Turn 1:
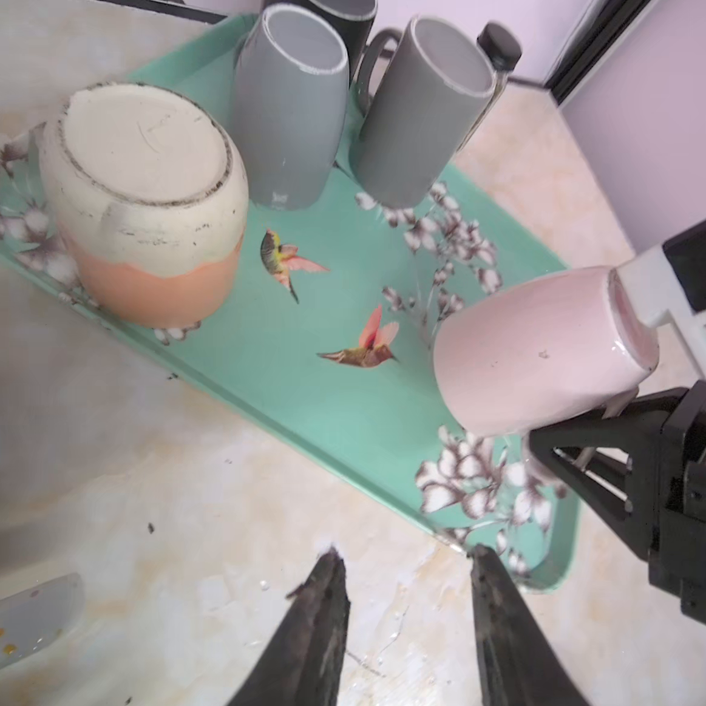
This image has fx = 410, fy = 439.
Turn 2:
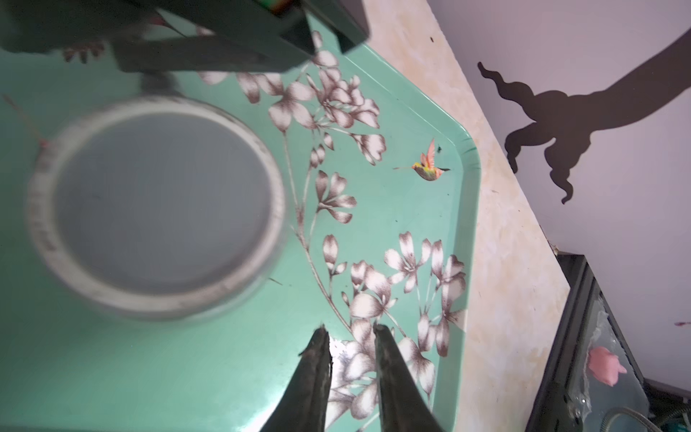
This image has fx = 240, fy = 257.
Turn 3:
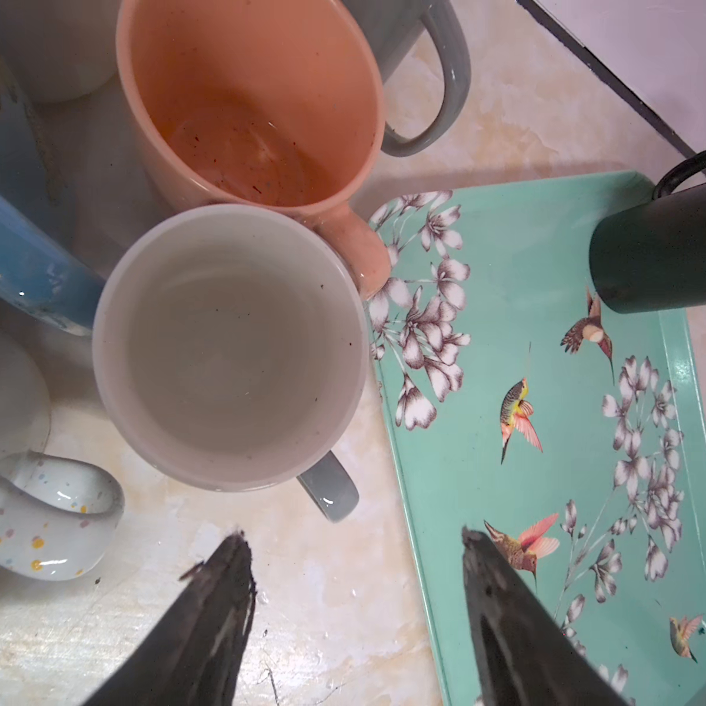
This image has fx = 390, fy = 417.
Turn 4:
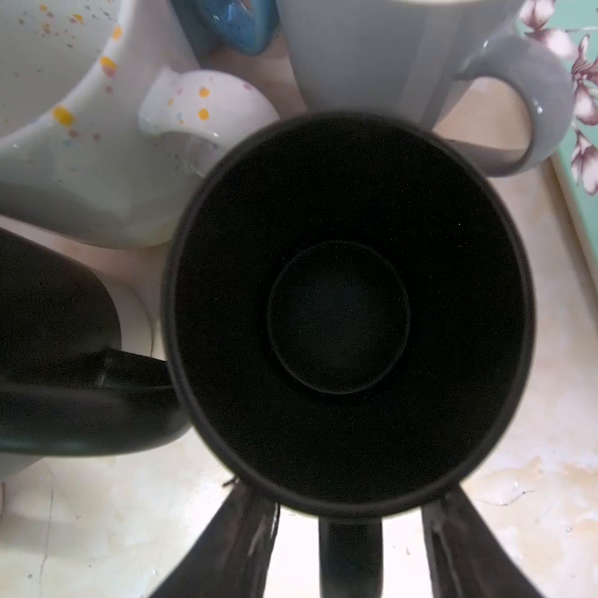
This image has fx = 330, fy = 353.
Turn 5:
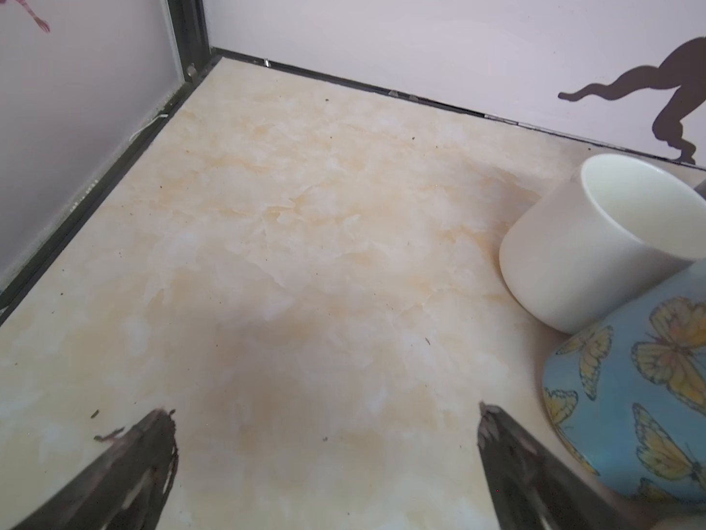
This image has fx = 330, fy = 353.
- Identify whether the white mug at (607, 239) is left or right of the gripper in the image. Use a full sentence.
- Relative to my fingers, the white mug at (607, 239) is on my right.
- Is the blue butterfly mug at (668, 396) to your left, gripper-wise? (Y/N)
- N
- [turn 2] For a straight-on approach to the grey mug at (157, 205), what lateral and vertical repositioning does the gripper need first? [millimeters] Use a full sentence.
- For a straight-on approach to the grey mug at (157, 205), shift the end effector 112 mm to the left and 24 mm up.
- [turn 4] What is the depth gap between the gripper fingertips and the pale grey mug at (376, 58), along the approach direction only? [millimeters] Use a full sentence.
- The approach depth from the fingertips to the pale grey mug at (376, 58) is about 45 mm.
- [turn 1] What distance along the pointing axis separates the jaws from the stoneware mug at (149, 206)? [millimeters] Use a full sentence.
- The forward distance from the fingertips along the approach axis to the stoneware mug at (149, 206) is 121 mm.
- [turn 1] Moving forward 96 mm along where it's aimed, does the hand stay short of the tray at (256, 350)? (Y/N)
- Y
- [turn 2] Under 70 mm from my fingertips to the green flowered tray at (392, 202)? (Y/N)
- N
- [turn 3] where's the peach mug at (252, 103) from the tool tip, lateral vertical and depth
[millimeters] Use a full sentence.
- In gripper coordinates, the offset from the fingertips to the peach mug at (252, 103) is 47 mm to the left, 96 mm up and 161 mm forward.
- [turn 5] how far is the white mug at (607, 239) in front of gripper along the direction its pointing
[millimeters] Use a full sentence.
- Along the gripper's pointing direction, the white mug at (607, 239) lies ahead of the fingertips by 97 mm.
